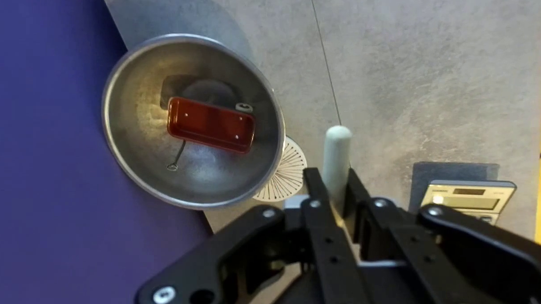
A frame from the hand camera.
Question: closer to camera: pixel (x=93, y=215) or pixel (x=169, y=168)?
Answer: Pixel (x=93, y=215).

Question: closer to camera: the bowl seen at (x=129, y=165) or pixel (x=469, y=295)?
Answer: Pixel (x=469, y=295).

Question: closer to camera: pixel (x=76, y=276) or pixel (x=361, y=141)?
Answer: Pixel (x=76, y=276).

